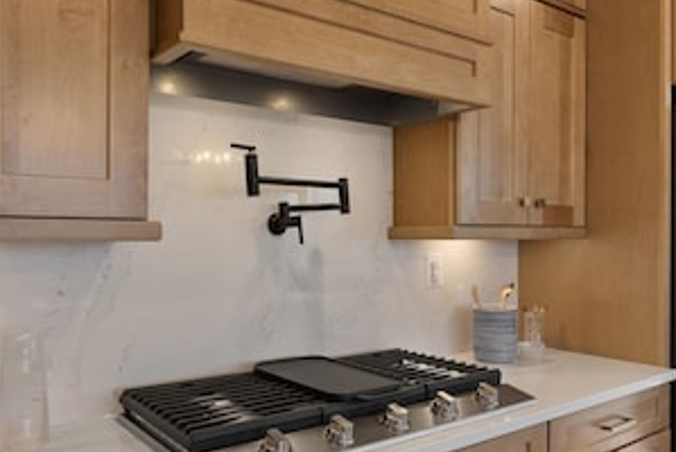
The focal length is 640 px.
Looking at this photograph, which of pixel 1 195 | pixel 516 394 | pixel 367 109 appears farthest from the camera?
pixel 367 109

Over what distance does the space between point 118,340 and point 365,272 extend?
802mm

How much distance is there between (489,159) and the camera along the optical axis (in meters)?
1.98

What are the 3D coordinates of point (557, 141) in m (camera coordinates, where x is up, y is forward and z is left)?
(0.29, 2.19, -0.76)

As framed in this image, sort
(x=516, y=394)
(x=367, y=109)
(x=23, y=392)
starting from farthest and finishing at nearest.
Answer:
(x=367, y=109), (x=516, y=394), (x=23, y=392)

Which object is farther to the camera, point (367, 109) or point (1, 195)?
point (367, 109)

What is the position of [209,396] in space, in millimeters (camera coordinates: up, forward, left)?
(-402, 1483, 301)

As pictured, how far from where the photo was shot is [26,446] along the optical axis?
132cm

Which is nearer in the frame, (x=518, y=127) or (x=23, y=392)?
(x=23, y=392)

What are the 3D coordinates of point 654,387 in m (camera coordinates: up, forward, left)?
(-0.52, 1.97, -1.01)

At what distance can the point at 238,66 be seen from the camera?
1.60 m

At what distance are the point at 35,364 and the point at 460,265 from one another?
1.44 meters

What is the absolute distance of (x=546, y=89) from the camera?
85.1 inches

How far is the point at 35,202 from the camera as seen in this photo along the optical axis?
3.94 feet

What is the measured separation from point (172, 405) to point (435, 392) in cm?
63

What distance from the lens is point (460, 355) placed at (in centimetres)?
226

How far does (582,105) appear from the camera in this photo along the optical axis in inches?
89.1

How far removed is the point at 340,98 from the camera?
6.24ft

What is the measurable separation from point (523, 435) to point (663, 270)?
0.87 metres

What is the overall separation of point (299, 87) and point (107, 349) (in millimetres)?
869

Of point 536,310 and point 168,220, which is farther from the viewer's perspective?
point 536,310

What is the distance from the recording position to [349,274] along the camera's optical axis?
6.62ft

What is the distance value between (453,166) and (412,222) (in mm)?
239
